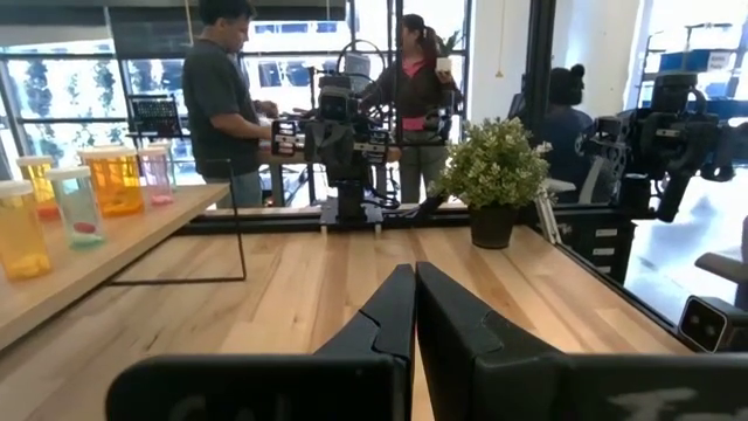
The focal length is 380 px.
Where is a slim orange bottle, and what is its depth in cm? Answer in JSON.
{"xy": [25, 256], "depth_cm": 24.0}
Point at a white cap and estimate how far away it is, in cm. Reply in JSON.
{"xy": [14, 187], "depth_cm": 23.0}
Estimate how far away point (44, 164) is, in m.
0.35
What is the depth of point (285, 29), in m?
4.00
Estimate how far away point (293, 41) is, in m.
4.03
